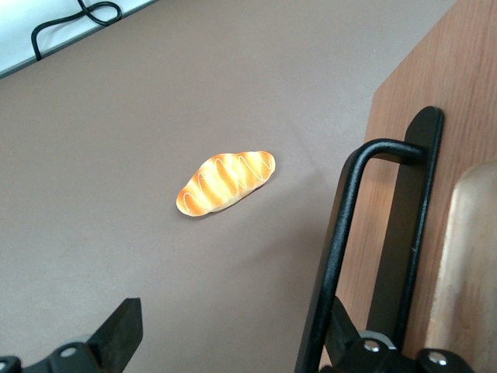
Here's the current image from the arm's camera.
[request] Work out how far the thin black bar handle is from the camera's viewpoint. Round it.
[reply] around 0.13 metres
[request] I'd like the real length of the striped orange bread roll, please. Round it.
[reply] around 0.13 metres
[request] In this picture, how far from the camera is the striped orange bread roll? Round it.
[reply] around 0.37 metres
